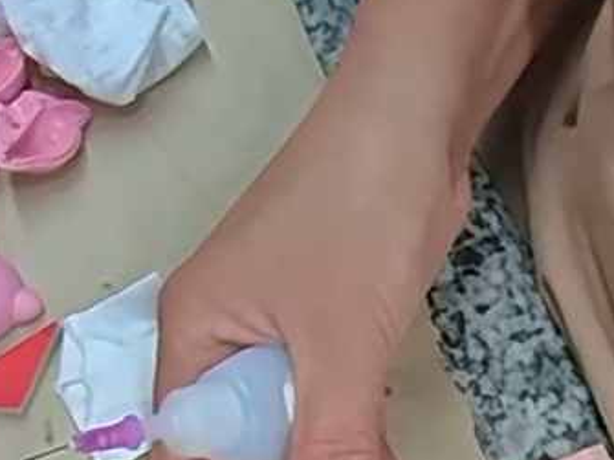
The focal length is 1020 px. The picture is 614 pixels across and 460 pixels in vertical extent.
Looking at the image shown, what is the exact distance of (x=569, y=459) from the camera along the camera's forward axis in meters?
0.291

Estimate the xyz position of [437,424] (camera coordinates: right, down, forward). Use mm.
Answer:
(37, 56, 301)

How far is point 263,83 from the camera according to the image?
350 mm

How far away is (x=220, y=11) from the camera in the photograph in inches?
14.25

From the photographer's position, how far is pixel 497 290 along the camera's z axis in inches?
12.49

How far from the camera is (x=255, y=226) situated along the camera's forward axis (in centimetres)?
25.3

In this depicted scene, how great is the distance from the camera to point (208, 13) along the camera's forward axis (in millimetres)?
361

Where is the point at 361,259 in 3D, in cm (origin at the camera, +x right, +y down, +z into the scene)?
(1.3, 0.7, 24.7)

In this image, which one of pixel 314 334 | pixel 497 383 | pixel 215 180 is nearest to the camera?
pixel 314 334

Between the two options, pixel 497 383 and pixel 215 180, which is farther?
pixel 215 180

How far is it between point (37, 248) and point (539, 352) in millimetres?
158

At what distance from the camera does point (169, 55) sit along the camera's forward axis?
1.126 feet

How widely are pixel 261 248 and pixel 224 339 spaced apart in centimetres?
2.6

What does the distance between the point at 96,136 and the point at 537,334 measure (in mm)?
154

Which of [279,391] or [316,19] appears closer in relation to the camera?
[279,391]

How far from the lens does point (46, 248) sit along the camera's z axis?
0.323 m

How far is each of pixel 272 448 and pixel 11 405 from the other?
0.320ft

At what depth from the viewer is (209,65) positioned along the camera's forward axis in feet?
1.151

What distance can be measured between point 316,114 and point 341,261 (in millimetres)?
47

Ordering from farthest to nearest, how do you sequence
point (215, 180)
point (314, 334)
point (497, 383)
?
point (215, 180) → point (497, 383) → point (314, 334)

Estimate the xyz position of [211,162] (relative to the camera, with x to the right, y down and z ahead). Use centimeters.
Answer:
(-3.2, -2.3, 33.9)

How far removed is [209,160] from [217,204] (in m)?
0.017
